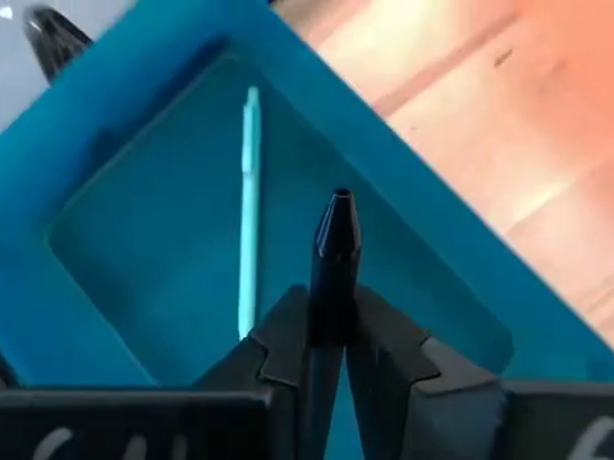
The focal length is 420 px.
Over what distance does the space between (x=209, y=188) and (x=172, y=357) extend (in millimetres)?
98

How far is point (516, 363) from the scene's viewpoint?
8.45 inches

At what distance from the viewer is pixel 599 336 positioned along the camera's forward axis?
151 mm

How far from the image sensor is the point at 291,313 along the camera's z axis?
86 millimetres

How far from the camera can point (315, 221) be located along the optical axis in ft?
0.752

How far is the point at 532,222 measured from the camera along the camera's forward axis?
0.220 m

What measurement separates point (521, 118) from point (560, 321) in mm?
114

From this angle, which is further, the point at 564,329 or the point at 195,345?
the point at 195,345

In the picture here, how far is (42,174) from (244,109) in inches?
4.43

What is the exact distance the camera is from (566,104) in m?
0.223

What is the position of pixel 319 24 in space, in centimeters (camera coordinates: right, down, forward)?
(0.7, -11.8, 23.9)

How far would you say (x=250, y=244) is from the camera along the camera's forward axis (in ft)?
0.747

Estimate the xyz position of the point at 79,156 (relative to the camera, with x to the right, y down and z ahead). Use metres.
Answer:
(-0.125, -0.040, 0.222)

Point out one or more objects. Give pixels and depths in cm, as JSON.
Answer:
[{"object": "black pen", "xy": [335, 237], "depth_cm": 8.4}, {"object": "light teal pen", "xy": [248, 203], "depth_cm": 22.8}]

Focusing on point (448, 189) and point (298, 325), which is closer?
point (298, 325)

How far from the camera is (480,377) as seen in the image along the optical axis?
0.062 m

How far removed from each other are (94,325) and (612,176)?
0.958 ft

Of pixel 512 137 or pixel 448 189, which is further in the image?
pixel 512 137
